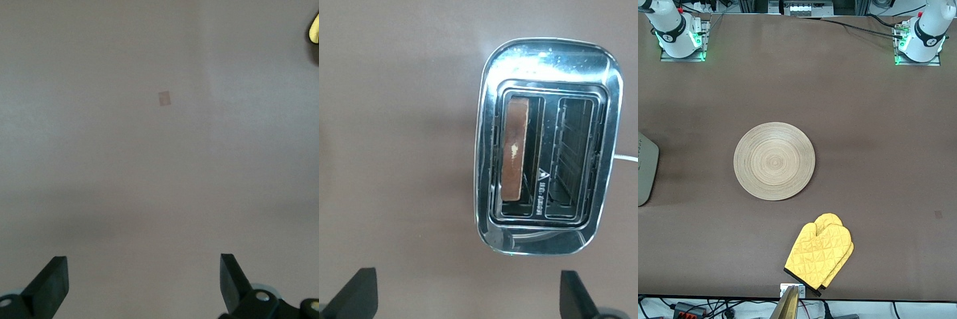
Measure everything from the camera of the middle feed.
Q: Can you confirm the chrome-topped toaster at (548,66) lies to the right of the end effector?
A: yep
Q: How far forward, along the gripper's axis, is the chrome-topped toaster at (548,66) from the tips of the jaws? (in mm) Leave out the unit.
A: 173
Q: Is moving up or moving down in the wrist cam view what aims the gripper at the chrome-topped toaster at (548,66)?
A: up
